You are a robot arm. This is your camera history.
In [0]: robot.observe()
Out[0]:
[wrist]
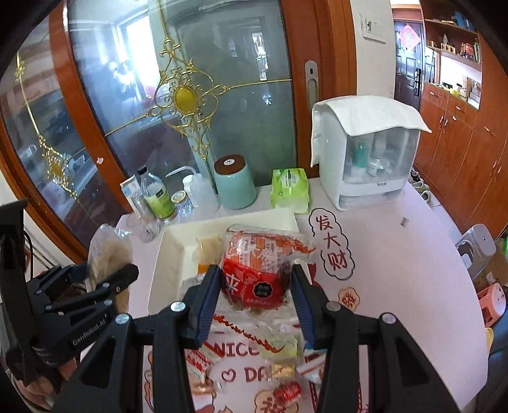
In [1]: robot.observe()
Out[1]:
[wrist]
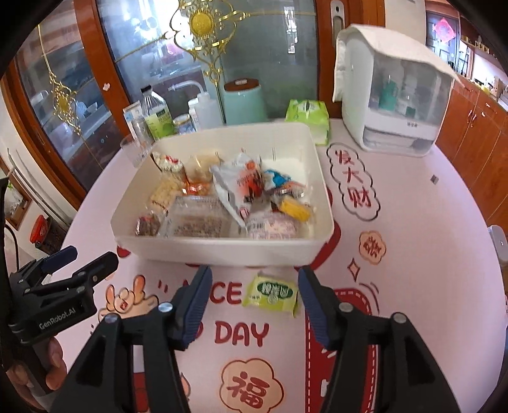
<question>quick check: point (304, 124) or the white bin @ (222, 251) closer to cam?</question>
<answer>white bin @ (222, 251)</answer>
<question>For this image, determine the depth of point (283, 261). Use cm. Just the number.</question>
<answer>23.8</answer>
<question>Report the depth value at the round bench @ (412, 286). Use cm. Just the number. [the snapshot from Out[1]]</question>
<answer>20.6</answer>
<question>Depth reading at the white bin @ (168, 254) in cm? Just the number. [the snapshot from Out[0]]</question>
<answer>42.9</answer>
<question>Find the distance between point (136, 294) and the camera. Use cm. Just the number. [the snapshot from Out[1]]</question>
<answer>25.7</answer>
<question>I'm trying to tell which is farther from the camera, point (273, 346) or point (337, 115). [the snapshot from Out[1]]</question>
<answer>point (337, 115)</answer>
